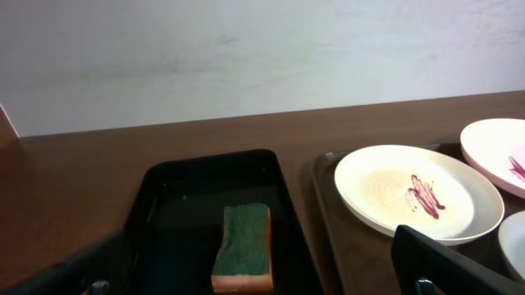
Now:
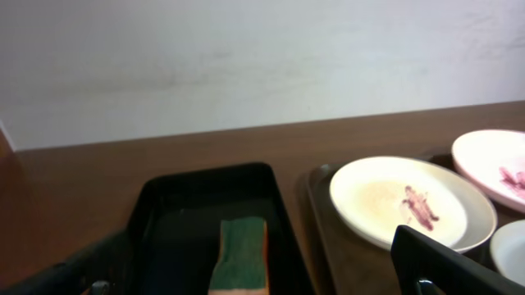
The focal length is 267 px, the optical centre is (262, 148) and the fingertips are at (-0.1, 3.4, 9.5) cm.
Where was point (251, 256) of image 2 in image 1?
[254, 243]
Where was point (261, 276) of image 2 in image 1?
[264, 262]
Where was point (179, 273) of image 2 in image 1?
[182, 258]
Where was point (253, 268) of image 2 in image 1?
[257, 254]
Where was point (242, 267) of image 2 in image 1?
[245, 253]
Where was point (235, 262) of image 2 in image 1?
[239, 248]
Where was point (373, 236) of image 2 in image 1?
[378, 224]
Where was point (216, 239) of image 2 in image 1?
[220, 225]
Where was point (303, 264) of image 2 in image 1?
[308, 251]
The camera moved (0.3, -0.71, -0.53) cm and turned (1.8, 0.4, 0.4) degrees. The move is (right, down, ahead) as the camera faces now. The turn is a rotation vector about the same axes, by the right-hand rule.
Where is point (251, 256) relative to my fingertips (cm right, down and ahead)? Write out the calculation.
Same point in image 1: (254, 243)
Lens distortion: small
Without the rotation = (254, 243) rotated by (-1.8, -0.4, -0.4) degrees = (253, 253)
Disparity in y = 253 − 256 = -3 px, too small to triangulate
Depth by eye ≈ 27.0 cm
Right of the camera = (x − centre x) × depth ÷ focal length = (251 − 262) × 27.0 ÷ 267 = -1.1 cm
Down from the camera = (y − centre y) × depth ÷ focal length = (256 − 148) × 27.0 ÷ 267 = 10.9 cm
Offset = (right, down, depth) − fingertips = (-1.1, 10.9, 27.0) − (-0.1, 3.4, 9.5) = (-1.0, 7.5, 17.5) cm
Between the fingers? no
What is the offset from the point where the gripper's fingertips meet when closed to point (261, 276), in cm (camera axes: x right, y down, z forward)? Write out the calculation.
Same point in image 1: (264, 262)
Lens distortion: small
Without the rotation = (264, 262) rotated by (-1.8, -0.4, -0.4) degrees = (263, 272)
Disparity in y = 272 − 276 = -4 px, too small to triangulate
Depth by eye ≈ 25.2 cm
Right of the camera ≈ -0.2 cm
Down from the camera ≈ 12.2 cm
Offset = (right, down, depth) − fingertips = (-0.2, 12.2, 25.2) − (-0.1, 3.4, 9.5) = (-0.1, 8.8, 15.7) cm
Between the fingers? no
